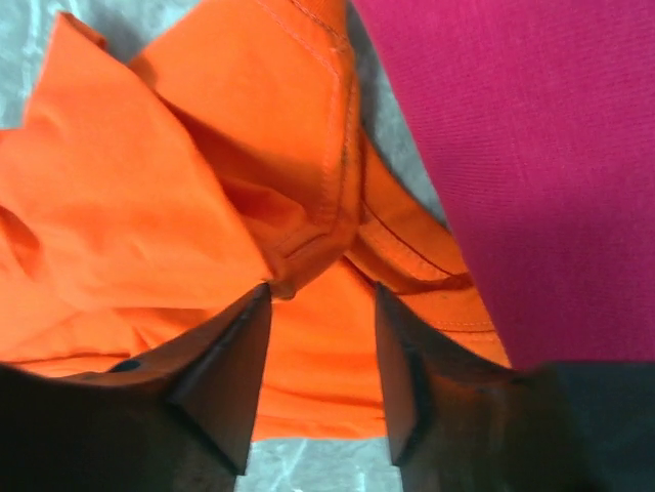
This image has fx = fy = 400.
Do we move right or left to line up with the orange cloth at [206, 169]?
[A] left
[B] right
[A]
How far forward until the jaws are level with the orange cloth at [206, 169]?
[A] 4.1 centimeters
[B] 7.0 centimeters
[A]
